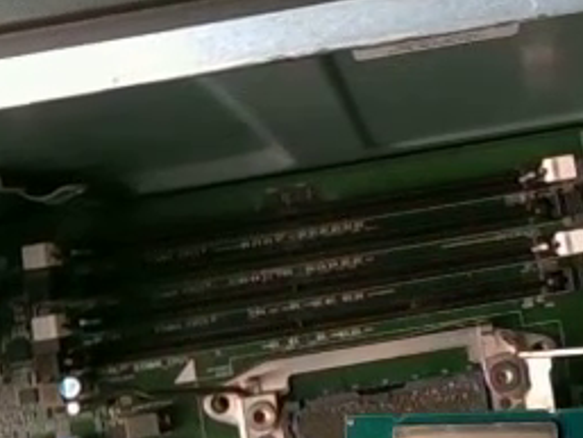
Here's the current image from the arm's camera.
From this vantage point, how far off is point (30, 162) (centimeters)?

22.7 cm

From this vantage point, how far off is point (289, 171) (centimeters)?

26.4 cm

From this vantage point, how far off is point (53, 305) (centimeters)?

26.5 cm

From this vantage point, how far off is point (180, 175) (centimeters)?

25.6 cm

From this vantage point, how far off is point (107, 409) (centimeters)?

27.3 cm

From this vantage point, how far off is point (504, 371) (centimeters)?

24.8 cm

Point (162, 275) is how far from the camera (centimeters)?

27.3 cm

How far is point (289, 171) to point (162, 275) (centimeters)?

4.9 cm

